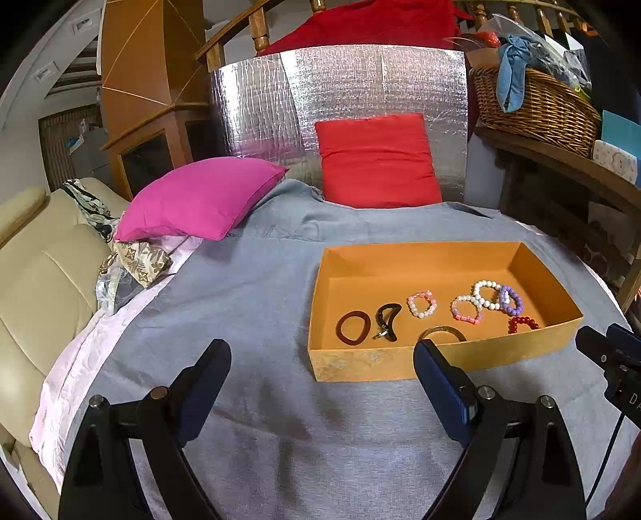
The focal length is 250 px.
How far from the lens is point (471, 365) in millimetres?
223

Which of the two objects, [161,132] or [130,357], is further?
[161,132]

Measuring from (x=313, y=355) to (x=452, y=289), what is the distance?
0.826 feet

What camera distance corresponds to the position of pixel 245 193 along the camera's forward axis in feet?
1.645

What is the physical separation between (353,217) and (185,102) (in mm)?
756

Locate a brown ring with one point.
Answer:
[353, 327]

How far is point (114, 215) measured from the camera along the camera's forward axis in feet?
2.069

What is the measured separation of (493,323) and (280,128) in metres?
0.928

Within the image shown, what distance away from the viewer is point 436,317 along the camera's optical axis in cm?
30.5

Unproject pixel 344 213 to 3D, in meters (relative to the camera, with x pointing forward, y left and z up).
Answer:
(0.620, -0.062, 0.160)

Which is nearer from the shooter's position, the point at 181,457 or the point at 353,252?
the point at 181,457

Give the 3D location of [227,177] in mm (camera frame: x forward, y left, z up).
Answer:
(507, 214, 225)

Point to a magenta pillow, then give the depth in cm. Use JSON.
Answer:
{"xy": [200, 198], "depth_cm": 43.1}

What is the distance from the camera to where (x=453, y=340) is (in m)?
0.268

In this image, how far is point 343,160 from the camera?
76.5 cm

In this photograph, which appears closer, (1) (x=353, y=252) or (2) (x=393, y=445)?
(2) (x=393, y=445)

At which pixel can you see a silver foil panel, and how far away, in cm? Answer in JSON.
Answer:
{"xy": [341, 100], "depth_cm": 74.4}

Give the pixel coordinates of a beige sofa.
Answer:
(43,280)

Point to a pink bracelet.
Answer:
(467, 310)

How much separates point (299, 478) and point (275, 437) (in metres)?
0.053

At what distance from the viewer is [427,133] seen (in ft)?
2.549

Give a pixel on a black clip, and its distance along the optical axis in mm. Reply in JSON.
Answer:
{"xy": [388, 320], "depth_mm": 315}

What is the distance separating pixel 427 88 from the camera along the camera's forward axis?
2.162 ft
